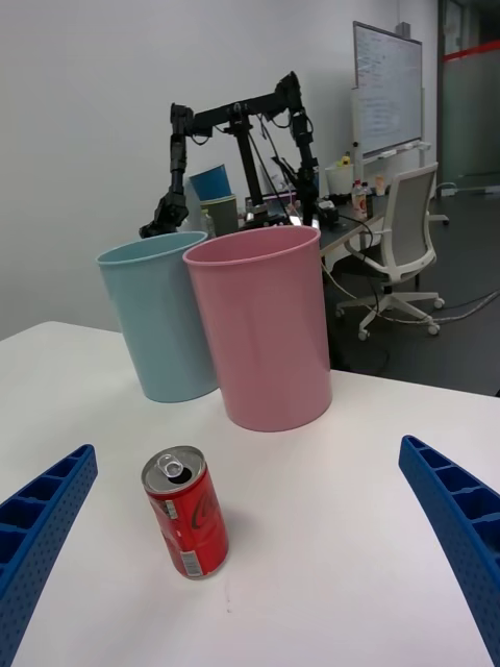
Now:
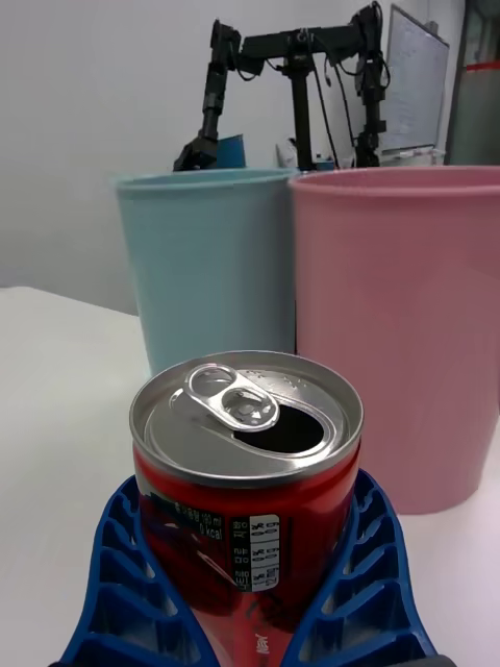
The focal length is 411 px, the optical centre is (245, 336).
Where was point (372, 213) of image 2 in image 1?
[211, 273]
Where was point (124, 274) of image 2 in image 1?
hidden
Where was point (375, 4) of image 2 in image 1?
[293, 74]
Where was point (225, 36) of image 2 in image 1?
[180, 114]
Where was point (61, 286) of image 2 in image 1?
[81, 315]
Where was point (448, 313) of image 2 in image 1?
[259, 317]
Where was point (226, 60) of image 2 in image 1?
[183, 131]
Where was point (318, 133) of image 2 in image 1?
hidden
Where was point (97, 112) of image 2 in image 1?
[96, 166]
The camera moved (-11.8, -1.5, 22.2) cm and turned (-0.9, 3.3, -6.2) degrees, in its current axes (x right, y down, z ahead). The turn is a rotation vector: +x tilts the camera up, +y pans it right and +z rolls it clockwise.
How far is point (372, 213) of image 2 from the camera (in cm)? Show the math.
In image 1: (211, 273)
Lens distortion: small
With the camera's turn undone = (211, 273) rotated by (0.9, -3.3, 6.2) degrees = (194, 261)
Shift in x = 194 − 372 = -178 px
Pixels from centre = 194 − 245 = -51 px
Depth = (focal length × move right − pixels from centre × move ahead) ÷ shift = (411 × (-11.8) − (-51) × 22.2) ÷ (-178) = (-4849.8 − (-1132.2)) ÷ (-178) = -3717.6 ÷ (-178) = 20.9 cm
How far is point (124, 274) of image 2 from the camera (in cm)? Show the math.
In image 1: hidden, so can't triangulate
Depth by eye ≈ 167.5 cm
